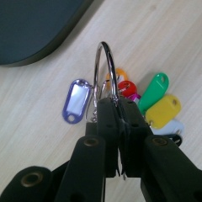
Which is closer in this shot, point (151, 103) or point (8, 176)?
point (151, 103)

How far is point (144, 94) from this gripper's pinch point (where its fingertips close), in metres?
0.071

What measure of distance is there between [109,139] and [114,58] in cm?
12.6

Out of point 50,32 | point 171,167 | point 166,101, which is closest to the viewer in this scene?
point 171,167

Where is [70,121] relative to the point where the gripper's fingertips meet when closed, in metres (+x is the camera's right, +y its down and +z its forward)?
(-0.040, 0.014, 0.078)

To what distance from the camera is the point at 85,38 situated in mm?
186

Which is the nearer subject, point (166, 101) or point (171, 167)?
point (171, 167)

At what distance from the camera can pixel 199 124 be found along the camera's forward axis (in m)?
0.200

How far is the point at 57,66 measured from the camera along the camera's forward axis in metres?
0.189

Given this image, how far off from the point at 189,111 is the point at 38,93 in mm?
161

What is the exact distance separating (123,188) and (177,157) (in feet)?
0.531

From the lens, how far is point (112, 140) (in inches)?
3.15

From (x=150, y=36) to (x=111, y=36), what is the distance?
40mm

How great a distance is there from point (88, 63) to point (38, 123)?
0.082 meters

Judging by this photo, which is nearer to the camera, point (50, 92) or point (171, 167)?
point (171, 167)

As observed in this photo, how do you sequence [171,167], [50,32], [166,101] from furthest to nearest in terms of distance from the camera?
[50,32] > [166,101] > [171,167]

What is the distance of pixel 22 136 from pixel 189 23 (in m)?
0.213

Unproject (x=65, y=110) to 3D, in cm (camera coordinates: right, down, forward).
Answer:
(-3.7, 1.0, 18.8)

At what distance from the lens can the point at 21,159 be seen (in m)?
0.198

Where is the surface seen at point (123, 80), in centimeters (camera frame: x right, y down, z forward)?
(2.2, -2.1, 18.5)

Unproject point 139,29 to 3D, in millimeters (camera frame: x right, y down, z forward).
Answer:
(39, -73, 187)

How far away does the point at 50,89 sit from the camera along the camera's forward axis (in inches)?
7.52

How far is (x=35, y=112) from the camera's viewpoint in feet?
0.634

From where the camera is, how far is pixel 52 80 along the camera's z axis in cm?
19.0

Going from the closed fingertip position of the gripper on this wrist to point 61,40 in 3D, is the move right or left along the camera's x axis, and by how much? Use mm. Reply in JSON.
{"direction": "left", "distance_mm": 46}

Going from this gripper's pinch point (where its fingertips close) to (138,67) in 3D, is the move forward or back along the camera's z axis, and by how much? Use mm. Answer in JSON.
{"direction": "forward", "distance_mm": 78}

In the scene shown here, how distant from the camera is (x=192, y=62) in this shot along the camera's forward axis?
0.633ft
